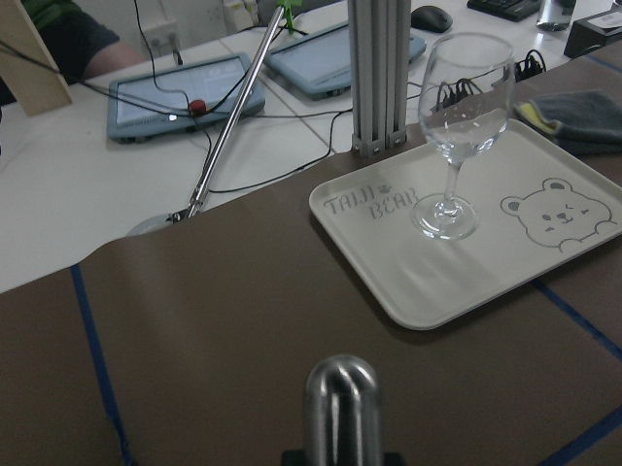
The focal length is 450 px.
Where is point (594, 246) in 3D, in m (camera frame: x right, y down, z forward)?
(0.287, 0.011, 0.458)

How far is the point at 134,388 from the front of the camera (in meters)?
0.412

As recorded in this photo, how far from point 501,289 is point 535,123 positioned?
0.919 ft

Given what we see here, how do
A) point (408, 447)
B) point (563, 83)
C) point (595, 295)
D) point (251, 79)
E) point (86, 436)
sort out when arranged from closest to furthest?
point (408, 447)
point (86, 436)
point (595, 295)
point (563, 83)
point (251, 79)

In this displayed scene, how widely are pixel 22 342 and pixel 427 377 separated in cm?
40.3

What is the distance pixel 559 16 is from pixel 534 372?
836 mm

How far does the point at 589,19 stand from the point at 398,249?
26.73 inches

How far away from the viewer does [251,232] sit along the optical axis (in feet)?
1.760

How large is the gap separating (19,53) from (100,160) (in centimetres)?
26.5

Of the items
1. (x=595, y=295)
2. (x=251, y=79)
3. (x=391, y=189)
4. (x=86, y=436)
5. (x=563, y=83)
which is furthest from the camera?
(x=251, y=79)

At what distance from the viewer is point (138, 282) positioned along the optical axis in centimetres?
50.2

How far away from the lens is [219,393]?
1.311 feet

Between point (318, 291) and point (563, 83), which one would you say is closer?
point (318, 291)

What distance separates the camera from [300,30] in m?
1.004

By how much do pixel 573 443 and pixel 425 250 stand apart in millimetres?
214

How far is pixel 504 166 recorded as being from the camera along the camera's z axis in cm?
56.1

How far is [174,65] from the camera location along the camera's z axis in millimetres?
974

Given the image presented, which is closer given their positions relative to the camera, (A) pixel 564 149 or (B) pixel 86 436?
(B) pixel 86 436

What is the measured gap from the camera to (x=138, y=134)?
2.600ft

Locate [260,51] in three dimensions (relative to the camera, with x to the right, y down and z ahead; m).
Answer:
(-0.098, -0.357, 0.877)

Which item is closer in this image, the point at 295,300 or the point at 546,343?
the point at 546,343

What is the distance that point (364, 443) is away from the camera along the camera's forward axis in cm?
12.3

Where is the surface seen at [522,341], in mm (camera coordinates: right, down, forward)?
(187, 94, 400)
